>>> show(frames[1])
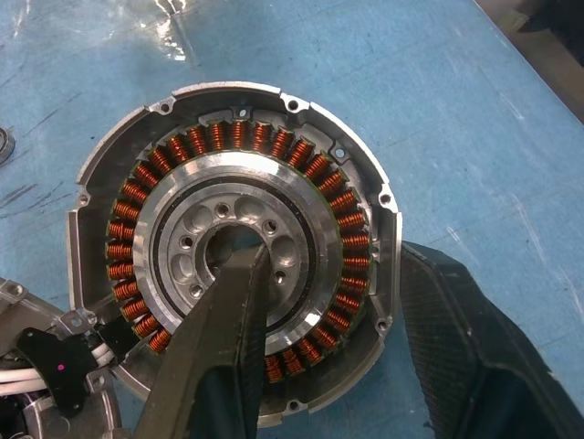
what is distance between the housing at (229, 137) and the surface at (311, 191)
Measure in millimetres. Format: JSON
{"answer_mm": 30}
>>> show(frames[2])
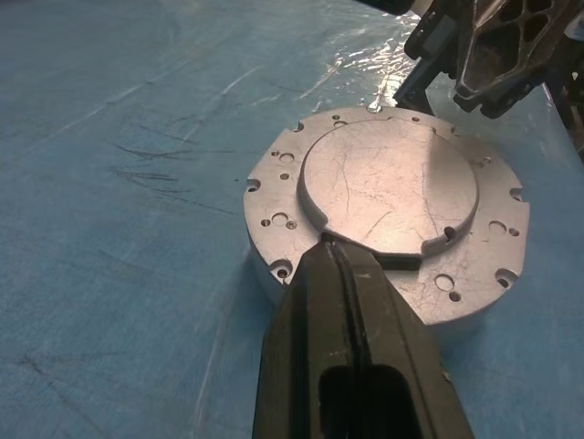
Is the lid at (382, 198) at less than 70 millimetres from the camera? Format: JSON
{"answer": false}
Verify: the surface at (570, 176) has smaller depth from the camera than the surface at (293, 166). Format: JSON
{"answer": false}
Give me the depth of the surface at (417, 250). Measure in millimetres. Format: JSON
{"answer_mm": 102}
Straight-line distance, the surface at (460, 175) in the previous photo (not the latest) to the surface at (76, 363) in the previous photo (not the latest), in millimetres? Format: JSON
{"answer_mm": 140}
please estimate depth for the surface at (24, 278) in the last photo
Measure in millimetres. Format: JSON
{"answer_mm": 140}
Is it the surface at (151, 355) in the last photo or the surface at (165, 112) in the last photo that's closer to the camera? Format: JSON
{"answer": "surface at (151, 355) in the last photo"}
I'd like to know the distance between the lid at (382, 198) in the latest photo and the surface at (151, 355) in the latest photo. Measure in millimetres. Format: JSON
{"answer_mm": 93}
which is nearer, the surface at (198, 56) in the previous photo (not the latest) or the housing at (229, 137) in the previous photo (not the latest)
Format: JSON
{"answer": "housing at (229, 137) in the previous photo (not the latest)"}
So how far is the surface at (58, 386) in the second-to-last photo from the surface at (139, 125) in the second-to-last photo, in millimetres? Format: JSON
{"answer_mm": 73}
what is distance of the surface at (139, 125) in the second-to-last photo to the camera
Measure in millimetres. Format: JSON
{"answer_mm": 106}
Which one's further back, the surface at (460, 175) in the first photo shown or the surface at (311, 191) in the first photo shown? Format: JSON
{"answer": "surface at (460, 175) in the first photo shown"}
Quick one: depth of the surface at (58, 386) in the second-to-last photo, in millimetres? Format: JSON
{"answer_mm": 86}
